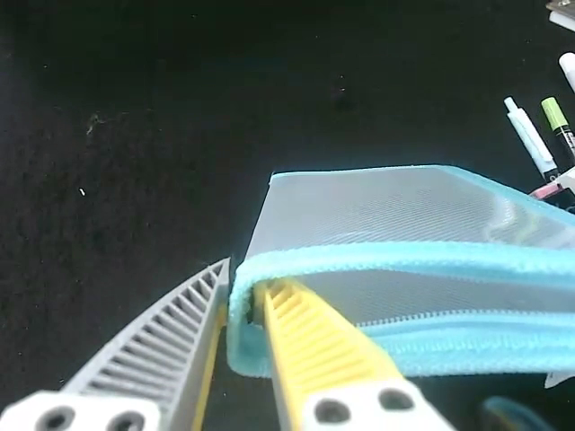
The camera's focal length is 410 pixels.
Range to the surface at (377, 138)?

Depth: 29.9 centimeters.

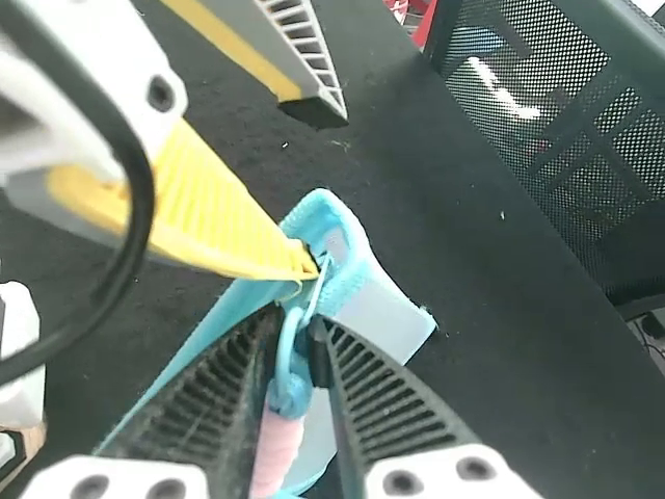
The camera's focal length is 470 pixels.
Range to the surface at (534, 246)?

Depth: 43.4 centimeters.

